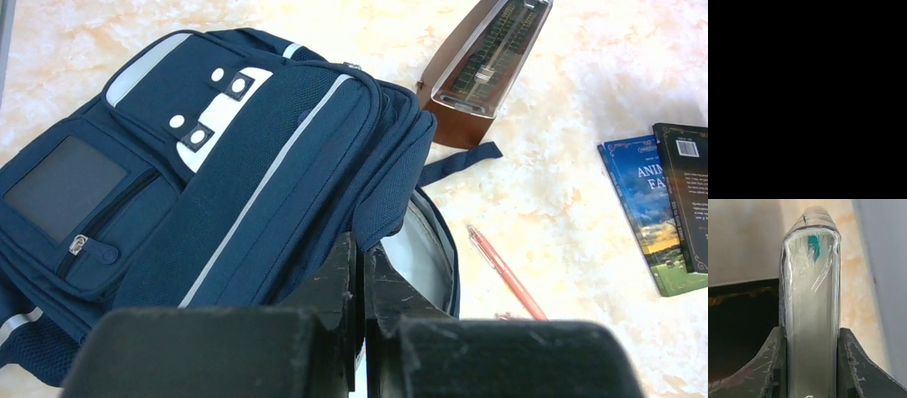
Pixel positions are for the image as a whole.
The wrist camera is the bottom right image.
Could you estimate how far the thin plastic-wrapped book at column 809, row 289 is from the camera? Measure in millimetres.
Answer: 129
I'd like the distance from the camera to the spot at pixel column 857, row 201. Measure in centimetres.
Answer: 44.4
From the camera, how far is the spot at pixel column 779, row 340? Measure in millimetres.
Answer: 124
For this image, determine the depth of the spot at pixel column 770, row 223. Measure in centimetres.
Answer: 34.8
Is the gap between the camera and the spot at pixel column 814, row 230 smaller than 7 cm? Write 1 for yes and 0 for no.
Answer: 0
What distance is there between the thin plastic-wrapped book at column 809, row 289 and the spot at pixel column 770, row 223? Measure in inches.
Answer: 9.1
